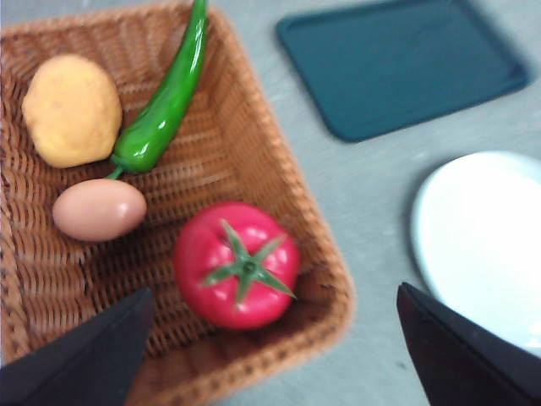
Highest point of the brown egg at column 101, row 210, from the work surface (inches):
2.0
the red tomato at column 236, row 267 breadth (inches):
3.0
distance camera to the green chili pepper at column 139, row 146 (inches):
11.3
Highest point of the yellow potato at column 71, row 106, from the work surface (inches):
2.7
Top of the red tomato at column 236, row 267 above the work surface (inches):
3.3
